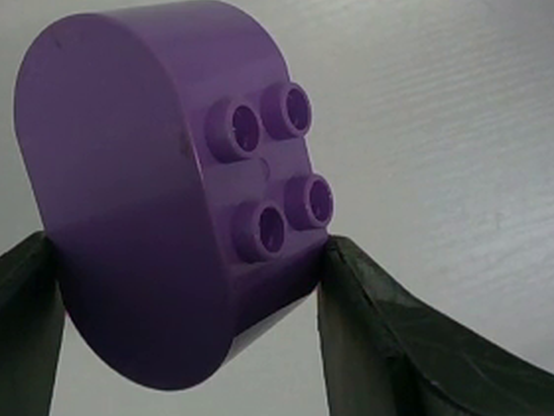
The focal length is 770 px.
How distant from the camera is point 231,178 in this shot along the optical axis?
12.0cm

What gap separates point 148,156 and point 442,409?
6.6cm

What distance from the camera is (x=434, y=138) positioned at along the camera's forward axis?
300 millimetres

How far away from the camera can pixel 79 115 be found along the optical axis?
124mm

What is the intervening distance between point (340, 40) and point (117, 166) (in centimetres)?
17.8

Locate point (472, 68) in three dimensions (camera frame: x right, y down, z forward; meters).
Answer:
(0.073, -0.053, 0.293)

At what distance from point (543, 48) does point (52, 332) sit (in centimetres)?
22.6

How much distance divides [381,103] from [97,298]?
0.597 ft

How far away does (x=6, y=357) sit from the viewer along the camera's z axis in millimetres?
107

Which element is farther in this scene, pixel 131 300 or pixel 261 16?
pixel 261 16

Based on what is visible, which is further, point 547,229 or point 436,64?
point 547,229

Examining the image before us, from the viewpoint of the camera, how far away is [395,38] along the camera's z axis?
287 mm

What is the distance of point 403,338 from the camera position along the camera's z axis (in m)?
0.094

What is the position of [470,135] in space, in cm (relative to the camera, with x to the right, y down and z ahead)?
(7.4, -2.8, 30.1)

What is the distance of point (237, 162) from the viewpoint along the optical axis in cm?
12.2

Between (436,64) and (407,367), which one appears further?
(436,64)

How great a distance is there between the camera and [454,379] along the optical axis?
0.080 meters
